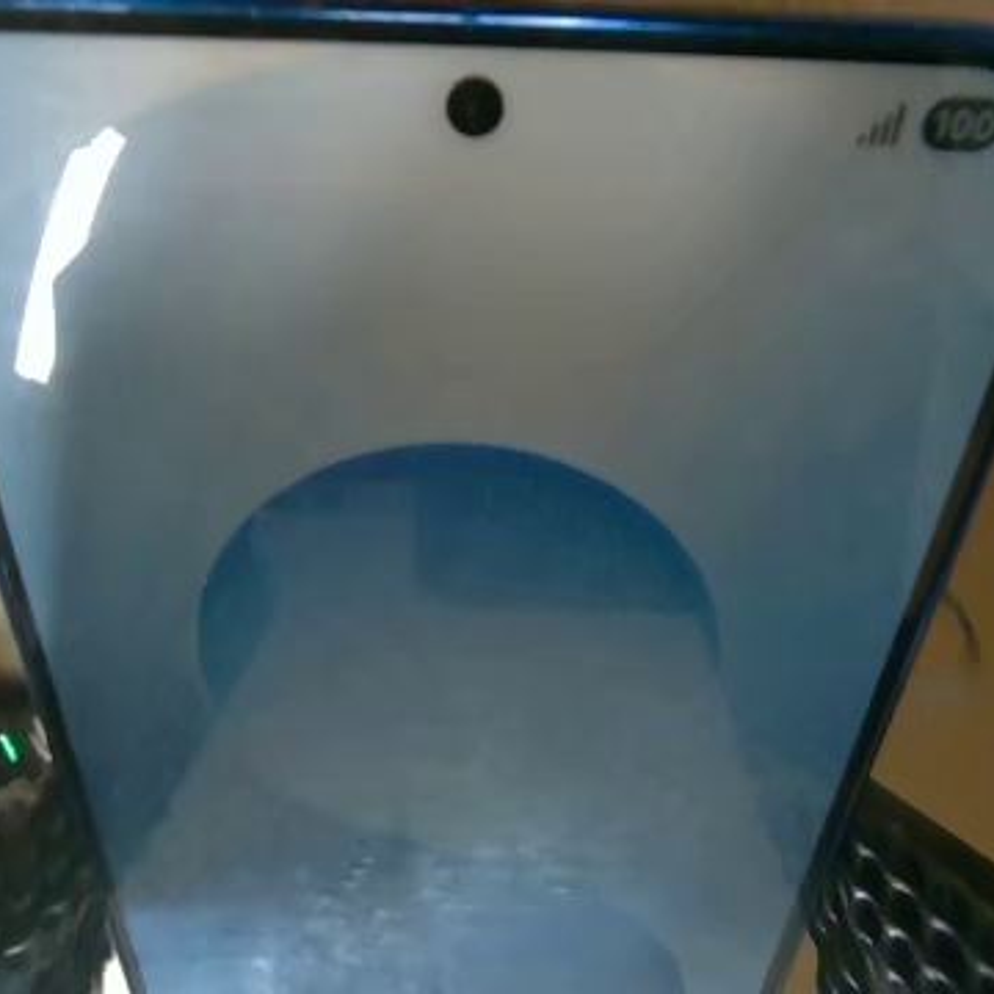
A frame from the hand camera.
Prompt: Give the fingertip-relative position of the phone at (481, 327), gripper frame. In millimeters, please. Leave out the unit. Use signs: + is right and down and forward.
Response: [+2, -56, -11]

